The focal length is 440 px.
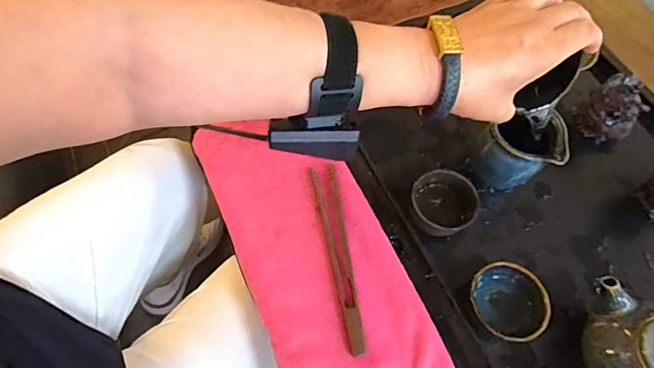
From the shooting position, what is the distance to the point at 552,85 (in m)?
0.396

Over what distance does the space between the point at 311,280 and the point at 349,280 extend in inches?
1.37

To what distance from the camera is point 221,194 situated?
0.438 meters

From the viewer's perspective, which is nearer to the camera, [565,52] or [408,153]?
[565,52]

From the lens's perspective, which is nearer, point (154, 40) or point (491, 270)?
point (154, 40)

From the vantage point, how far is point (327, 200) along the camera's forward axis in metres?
0.434

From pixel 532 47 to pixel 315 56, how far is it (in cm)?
15.5

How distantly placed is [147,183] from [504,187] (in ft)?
1.283

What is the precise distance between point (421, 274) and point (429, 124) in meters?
0.166

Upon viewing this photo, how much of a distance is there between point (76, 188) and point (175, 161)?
0.113 meters

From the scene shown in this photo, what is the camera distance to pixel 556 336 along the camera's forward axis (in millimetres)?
416

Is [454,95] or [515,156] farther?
[515,156]

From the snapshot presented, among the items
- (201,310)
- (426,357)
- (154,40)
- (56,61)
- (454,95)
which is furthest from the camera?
(201,310)

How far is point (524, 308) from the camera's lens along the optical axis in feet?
1.332

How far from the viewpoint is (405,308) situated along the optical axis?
39.7cm

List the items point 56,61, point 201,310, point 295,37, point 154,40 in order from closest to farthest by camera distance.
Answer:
point 56,61 < point 154,40 < point 295,37 < point 201,310

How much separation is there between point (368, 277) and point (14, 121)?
304 mm

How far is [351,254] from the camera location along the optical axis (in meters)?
0.413

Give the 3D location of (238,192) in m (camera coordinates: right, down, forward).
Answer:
(-0.089, 0.008, 0.440)

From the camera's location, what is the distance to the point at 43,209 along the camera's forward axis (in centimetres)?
46.0

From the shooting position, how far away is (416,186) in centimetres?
42.9

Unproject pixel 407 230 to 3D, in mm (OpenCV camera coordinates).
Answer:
(82, 47, 463)

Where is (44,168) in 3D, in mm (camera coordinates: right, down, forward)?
(-406, -23, 608)
